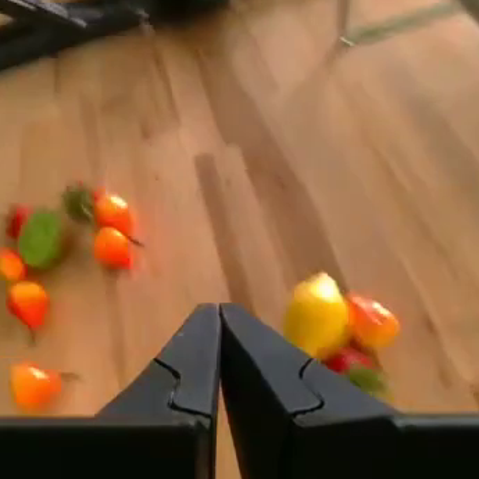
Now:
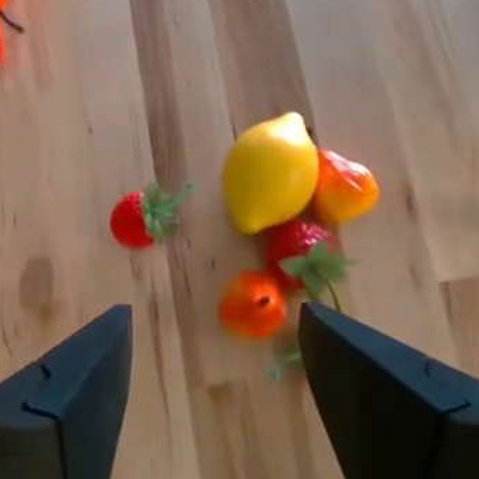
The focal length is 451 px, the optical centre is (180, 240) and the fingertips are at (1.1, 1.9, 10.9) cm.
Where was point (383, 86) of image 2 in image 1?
[391, 244]
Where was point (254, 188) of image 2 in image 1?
[303, 329]
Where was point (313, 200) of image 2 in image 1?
[351, 333]
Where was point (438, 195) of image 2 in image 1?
[451, 319]
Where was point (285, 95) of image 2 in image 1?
[318, 260]
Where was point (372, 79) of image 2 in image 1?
[382, 240]
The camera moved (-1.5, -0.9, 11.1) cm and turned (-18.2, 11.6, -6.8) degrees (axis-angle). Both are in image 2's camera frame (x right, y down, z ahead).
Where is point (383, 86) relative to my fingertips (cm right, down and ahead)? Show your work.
Same point in image 1: (391, 244)
Lens distortion: small
Corrected for the turn = (391, 244) rotated by (18.2, -11.6, 6.8) degrees = (300, 121)
Parallax in x = 300 − 383 = -83 px
Pixels from centre = 300 − 180 = 120 px
Depth = (focal length × move right − pixels from centre × move ahead) / parallax = (451 × (-1.5) − 120 × 11.1) / (-83) = (-676.5 − 1332) / (-83) = -2008.5 / (-83) = 24.2 cm
Right of the camera ≈ 11.0 cm
Down from the camera ≈ -8.4 cm
Offset = (right, down, depth) − fingertips = (11.0, -8.4, 24.2) − (1.1, 1.9, 10.9) = (9.9, -10.3, 13.3) cm
Between the fingers? no
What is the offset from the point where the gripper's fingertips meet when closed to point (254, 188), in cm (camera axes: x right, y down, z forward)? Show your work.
Same point in image 1: (303, 329)
Lens distortion: small
Corrected for the turn = (303, 329) rotated by (18.2, -11.6, 6.8) degrees = (205, 192)
Parallax in x = 205 − 254 = -49 px
Pixels from centre = 205 − 180 = 25 px
Depth = (focal length × move right − pixels from centre × move ahead) / parallax = (451 × (-1.5) − 25 × 11.1) / (-49) = (-676.5 − 277.5) / (-49) = -954 / (-49) = 19.5 cm
Right of the camera = (x − centre x) × depth / focal length = (254 − 180) × 19.5 / 451 = 3.2 cm
Down from the camera = (y − centre y) × depth / focal length = (188 − 240) × 19.5 / 451 = -2.2 cm
Offset = (right, down, depth) − fingertips = (3.2, -2.2, 19.5) − (1.1, 1.9, 10.9) = (2.1, -4.1, 8.6) cm
Between the fingers? no
